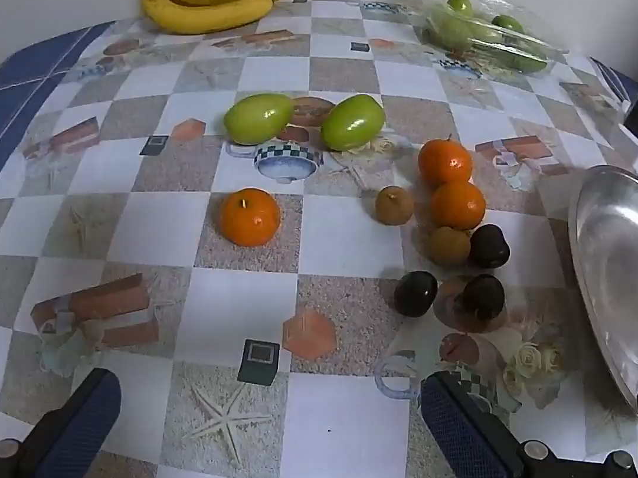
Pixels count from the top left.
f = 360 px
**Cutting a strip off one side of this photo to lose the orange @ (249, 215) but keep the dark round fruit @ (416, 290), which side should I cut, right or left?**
left

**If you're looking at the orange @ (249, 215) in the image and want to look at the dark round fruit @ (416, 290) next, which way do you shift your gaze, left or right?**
right

